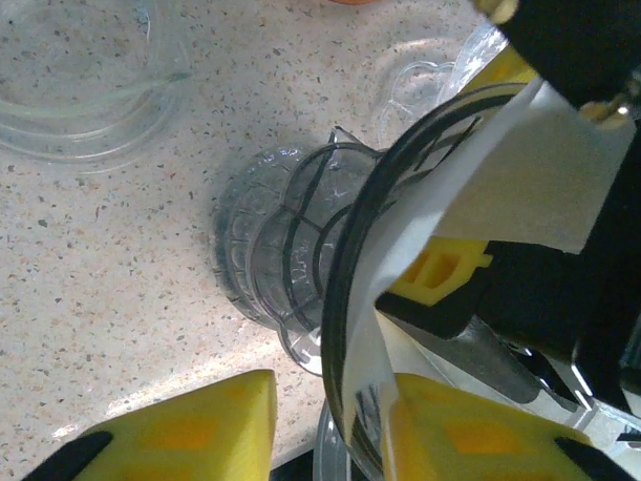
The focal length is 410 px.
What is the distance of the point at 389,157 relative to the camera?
3.13 inches

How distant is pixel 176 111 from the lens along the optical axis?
222 millimetres

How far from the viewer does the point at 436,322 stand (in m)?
0.095

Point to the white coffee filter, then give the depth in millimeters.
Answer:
(535, 170), 76 millimeters

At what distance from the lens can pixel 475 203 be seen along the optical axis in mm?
81

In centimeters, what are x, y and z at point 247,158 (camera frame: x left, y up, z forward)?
(4.3, 4.8, 23.9)

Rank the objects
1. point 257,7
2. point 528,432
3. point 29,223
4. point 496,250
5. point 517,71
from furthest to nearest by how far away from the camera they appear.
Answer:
point 257,7, point 29,223, point 517,71, point 496,250, point 528,432

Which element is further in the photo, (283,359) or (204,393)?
(283,359)

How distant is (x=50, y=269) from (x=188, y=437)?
18.5 cm

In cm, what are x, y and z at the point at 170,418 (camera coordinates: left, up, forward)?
(2.6, -3.0, 7.0)

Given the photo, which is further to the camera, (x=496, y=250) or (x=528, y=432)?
(x=496, y=250)

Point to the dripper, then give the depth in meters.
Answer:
(339, 308), 0.078 meters

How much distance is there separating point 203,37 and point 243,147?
62 mm

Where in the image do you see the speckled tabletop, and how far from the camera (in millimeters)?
(95,265), 216 millimeters

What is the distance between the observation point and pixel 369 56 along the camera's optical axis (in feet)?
0.859

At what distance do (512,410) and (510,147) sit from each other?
0.153 feet

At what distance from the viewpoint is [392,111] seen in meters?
0.273

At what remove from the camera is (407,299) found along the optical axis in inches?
4.24

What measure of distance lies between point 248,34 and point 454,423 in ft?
0.753

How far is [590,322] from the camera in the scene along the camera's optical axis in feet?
0.231
